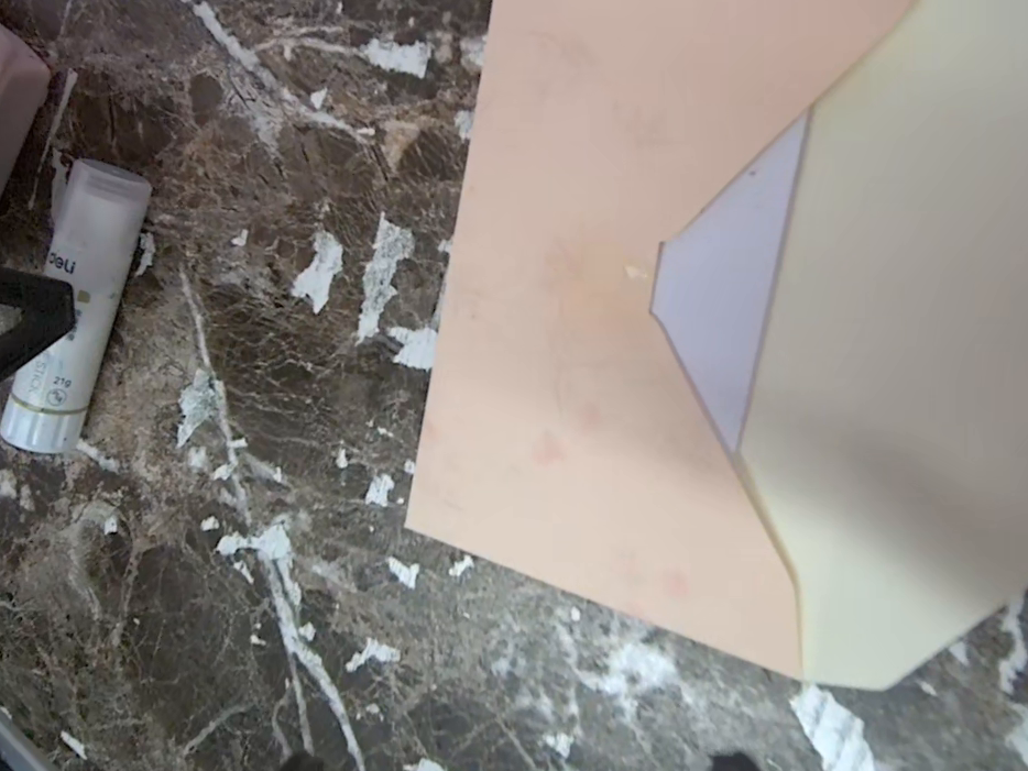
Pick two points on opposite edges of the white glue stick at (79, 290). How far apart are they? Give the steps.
True size ≈ 9.8 cm
Opposite edges: (35, 451), (113, 167)
Apparent size = sqrt((113 - 35)^2 + (451 - 167)^2) = 295 px
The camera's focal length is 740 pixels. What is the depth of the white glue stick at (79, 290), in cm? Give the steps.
Depth = focal length * true size / apparent size = 740 * 9.8 / 295 = 24.6 cm
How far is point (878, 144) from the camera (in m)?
0.168
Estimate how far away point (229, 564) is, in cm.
24.8
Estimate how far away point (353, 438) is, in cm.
22.8
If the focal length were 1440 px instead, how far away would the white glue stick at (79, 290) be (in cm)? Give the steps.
Depth = focal length * true size / apparent size = 1440 * 9.8 / 295 = 47.8 cm
